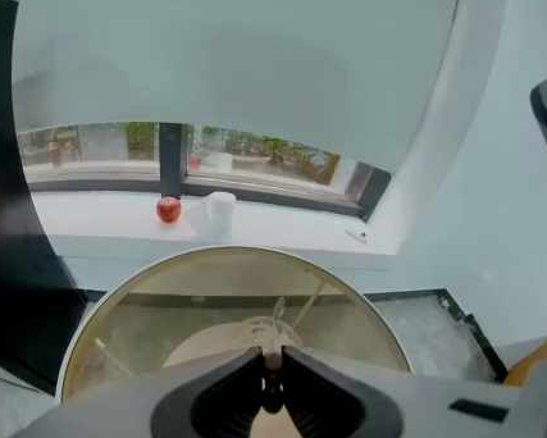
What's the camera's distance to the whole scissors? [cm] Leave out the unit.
not in frame
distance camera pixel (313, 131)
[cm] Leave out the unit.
63.3
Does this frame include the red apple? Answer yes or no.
yes
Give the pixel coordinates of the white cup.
(219, 209)
